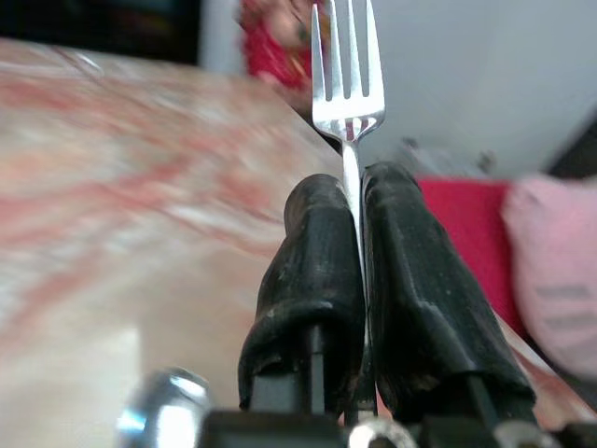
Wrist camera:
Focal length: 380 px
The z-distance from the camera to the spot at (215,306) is 26 cm.
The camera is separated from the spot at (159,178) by 35 cm.
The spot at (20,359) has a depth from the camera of 20 cm.
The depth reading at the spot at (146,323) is 24 cm.
